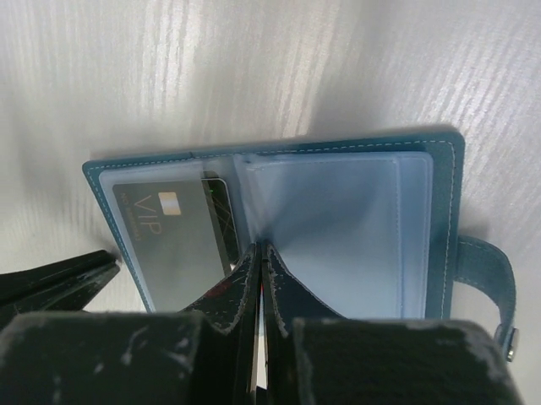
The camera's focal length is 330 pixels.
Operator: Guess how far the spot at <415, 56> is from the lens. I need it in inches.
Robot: Approximately 4.0 in
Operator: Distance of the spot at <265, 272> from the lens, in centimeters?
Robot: Approximately 10.7 cm
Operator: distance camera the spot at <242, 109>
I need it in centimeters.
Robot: Approximately 12.7 cm
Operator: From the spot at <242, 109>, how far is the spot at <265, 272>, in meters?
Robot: Approximately 0.063 m
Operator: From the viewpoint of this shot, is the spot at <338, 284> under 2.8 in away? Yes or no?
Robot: No
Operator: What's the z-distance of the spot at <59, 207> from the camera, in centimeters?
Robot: Approximately 18.2 cm
